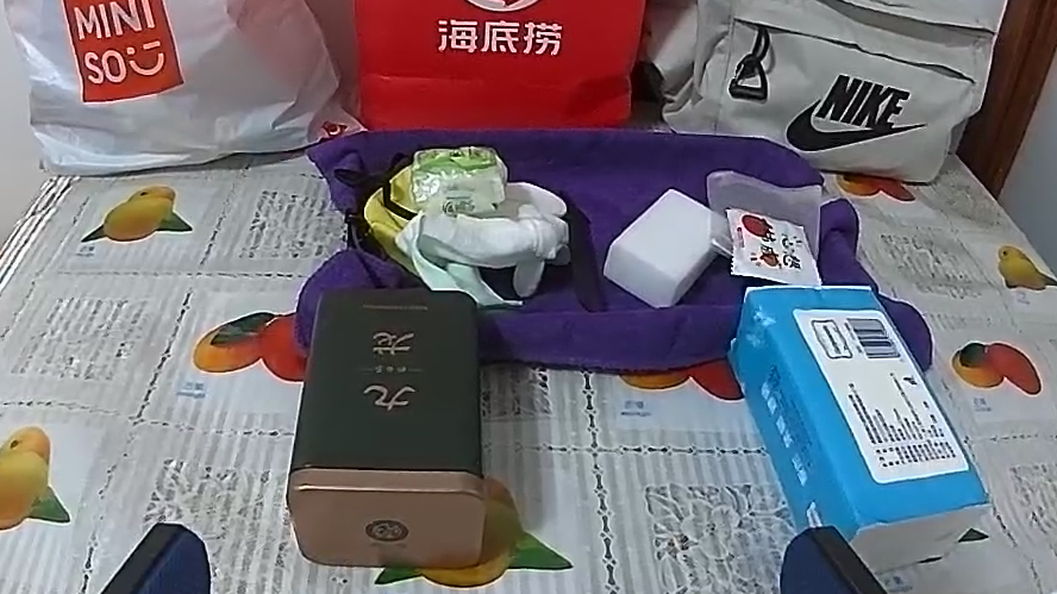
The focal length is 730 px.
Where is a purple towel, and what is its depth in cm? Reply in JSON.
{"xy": [610, 176], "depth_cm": 55.3}
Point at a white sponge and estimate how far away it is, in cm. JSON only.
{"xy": [669, 241], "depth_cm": 45.0}
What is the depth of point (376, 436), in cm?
29.6
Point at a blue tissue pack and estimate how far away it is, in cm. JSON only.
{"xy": [861, 439], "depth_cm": 31.3}
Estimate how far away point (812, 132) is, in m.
0.58
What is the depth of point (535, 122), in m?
0.59
